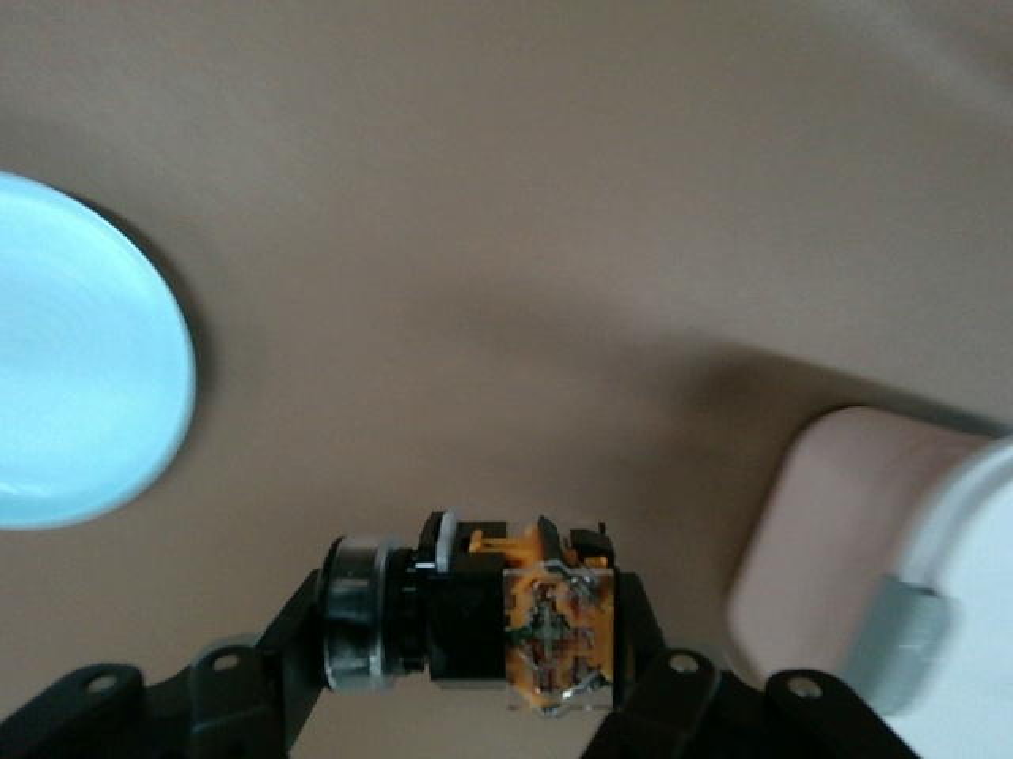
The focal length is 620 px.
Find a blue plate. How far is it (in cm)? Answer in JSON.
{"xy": [97, 348], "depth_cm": 32.8}
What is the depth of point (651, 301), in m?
0.379
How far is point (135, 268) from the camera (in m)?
0.317
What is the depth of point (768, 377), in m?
0.405
